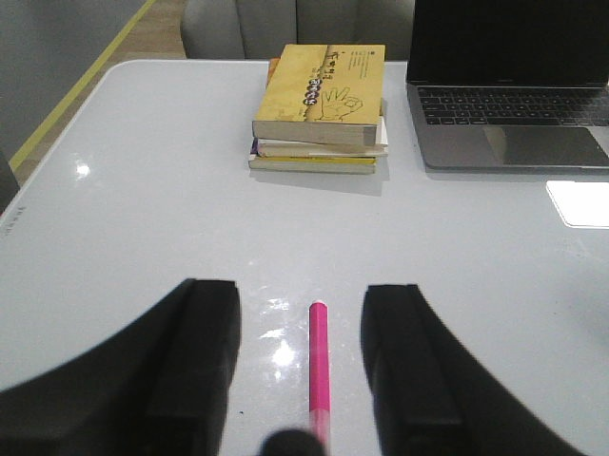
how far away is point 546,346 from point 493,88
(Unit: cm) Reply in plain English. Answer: Somewhere around 42.6 cm.
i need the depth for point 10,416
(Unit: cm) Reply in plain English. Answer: It's roughly 6.2 cm from the lens.
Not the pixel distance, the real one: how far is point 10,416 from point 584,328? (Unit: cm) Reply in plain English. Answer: Roughly 44.7 cm in a straight line.
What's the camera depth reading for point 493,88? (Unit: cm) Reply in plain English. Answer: Roughly 69.3 cm.
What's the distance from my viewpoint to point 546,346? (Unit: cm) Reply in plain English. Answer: Roughly 39.0 cm from the viewpoint.
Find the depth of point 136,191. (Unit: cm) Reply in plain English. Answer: 54.1 cm, roughly.
